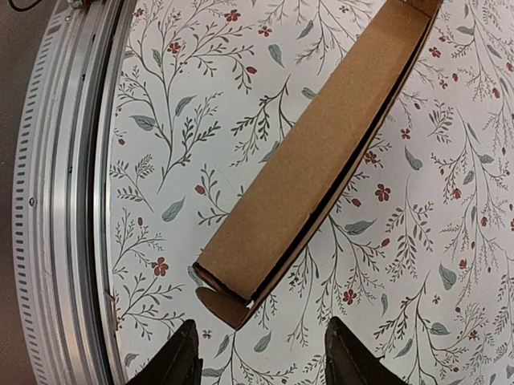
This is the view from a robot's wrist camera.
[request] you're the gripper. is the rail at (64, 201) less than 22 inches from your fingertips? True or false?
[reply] True.
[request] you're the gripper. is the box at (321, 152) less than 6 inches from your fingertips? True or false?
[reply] True.
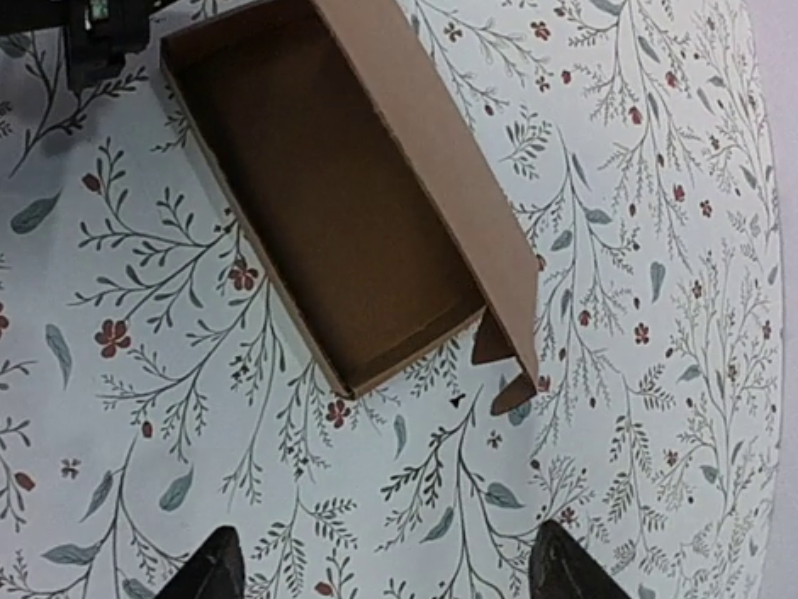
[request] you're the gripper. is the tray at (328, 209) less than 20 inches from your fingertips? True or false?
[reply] True.
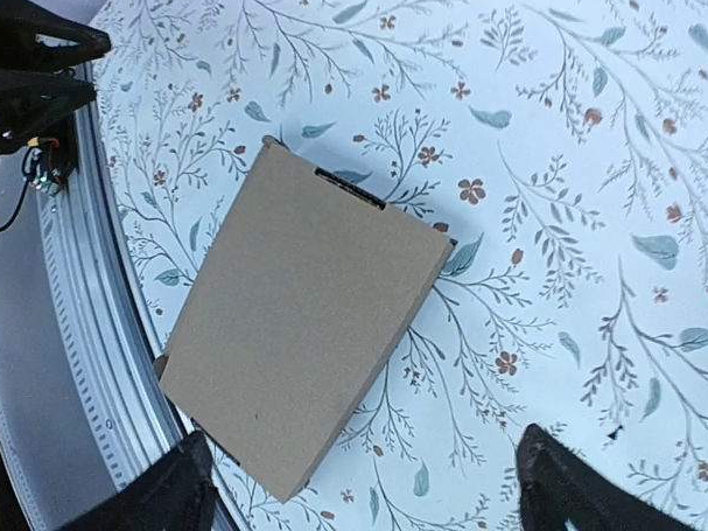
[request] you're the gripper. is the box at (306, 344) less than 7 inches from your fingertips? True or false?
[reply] True.
